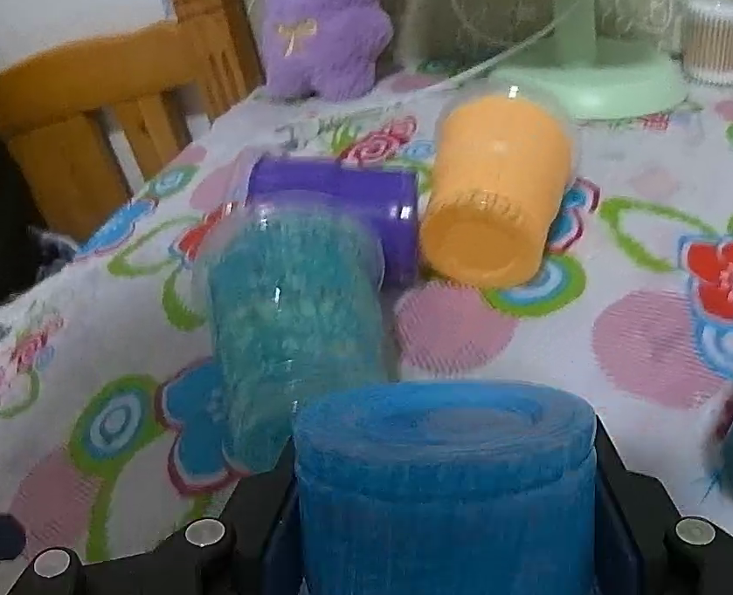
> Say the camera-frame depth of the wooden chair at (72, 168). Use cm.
76.7 cm
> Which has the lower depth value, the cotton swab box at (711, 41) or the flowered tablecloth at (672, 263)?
The flowered tablecloth
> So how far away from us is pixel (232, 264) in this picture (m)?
0.183 m
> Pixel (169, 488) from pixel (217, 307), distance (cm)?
7.8 cm
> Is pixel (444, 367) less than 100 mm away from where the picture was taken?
No
